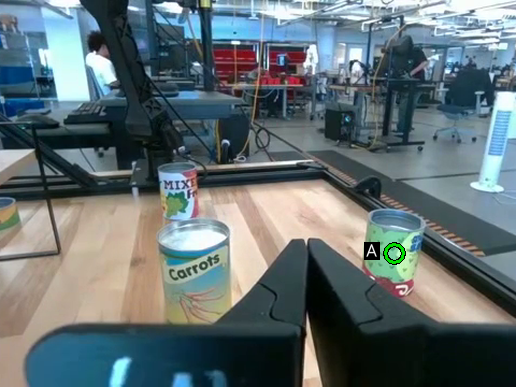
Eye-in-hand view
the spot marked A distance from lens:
38.2 cm
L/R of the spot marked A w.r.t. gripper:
right
